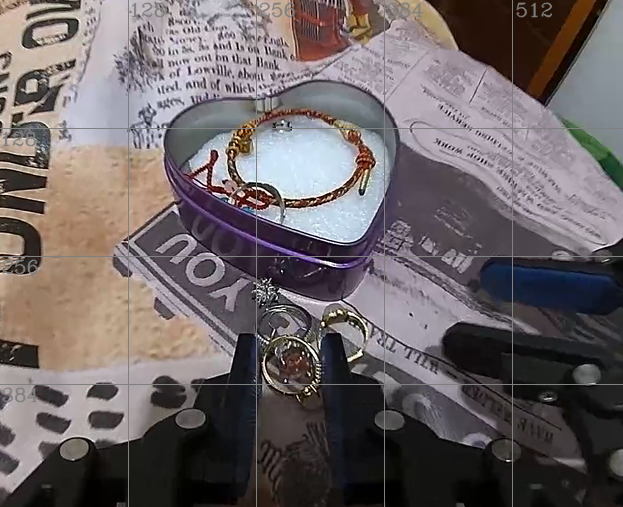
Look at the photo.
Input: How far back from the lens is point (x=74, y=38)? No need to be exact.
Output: Approx. 18cm
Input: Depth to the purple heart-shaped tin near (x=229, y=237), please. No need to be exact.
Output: Approx. 14cm
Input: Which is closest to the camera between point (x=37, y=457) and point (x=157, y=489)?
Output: Point (x=157, y=489)
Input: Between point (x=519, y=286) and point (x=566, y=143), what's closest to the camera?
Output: Point (x=519, y=286)
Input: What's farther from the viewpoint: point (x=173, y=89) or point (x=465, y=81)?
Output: Point (x=465, y=81)
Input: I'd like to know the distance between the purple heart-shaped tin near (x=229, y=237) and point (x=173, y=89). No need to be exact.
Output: Approx. 11cm
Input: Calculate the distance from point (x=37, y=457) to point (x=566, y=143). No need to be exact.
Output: Approx. 35cm
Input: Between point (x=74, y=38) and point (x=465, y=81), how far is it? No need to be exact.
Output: Approx. 27cm
